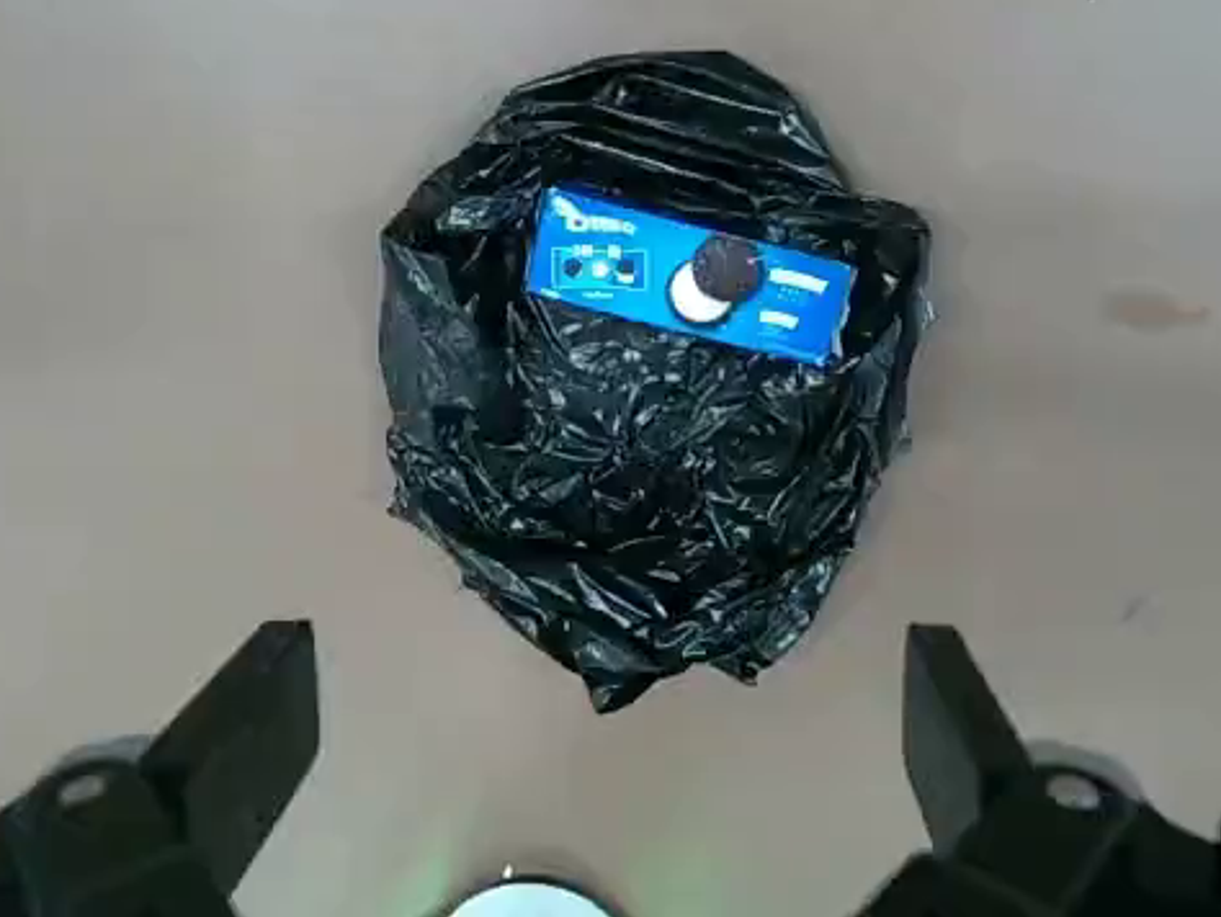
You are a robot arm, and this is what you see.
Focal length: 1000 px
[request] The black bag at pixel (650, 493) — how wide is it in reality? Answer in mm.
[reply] 327 mm
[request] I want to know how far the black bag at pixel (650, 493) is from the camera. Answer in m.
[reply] 0.645 m
